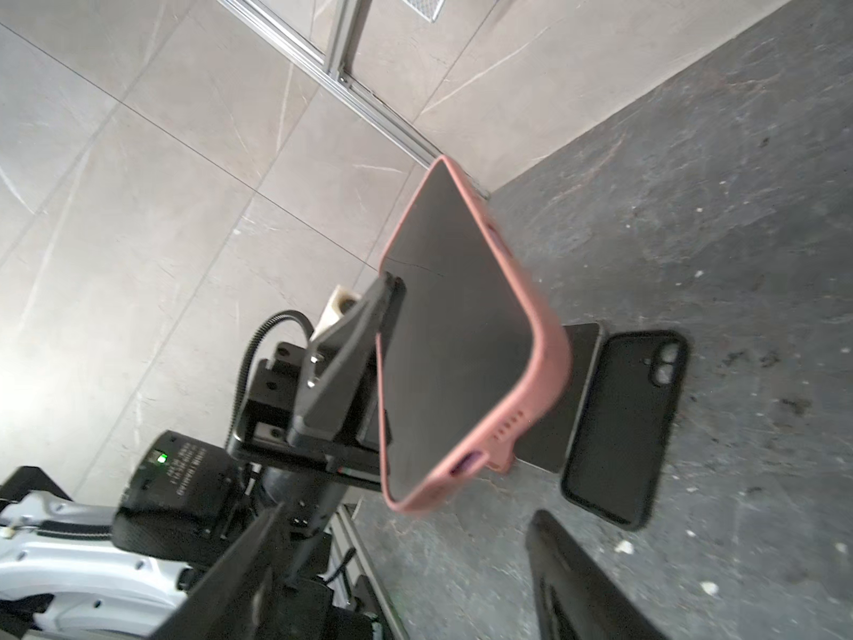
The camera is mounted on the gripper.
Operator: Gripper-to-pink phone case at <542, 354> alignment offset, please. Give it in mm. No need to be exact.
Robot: Right 29 millimetres, then up 48 millimetres
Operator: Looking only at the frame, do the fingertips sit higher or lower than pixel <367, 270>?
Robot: Lower
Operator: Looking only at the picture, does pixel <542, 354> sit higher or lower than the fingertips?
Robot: Higher
